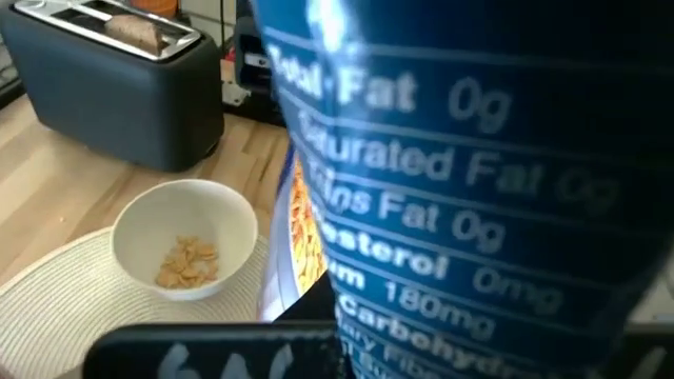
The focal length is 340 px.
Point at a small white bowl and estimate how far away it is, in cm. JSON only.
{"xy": [133, 227], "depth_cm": 37.6}
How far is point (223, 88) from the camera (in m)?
0.64
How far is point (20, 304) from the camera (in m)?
0.35
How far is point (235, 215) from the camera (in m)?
0.41
